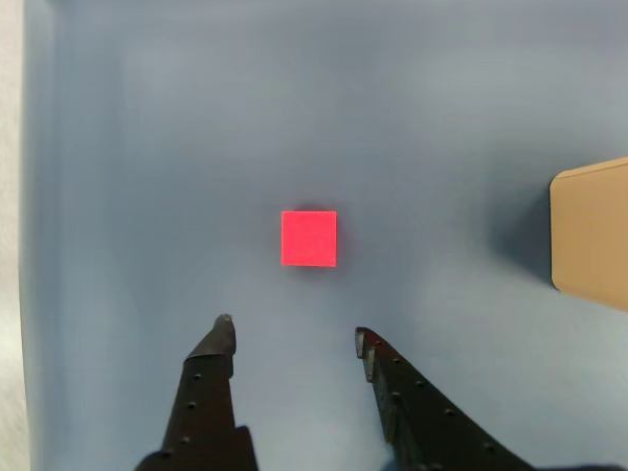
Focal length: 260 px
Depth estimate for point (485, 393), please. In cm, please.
It's 17.5 cm away.
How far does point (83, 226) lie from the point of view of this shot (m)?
0.184 m or so.
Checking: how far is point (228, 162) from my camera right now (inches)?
That's 7.0 in.
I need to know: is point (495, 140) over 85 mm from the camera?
Yes.
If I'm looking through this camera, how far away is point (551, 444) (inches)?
It's about 6.9 in away.
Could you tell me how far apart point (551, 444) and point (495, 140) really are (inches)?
Approximately 8.1 in.
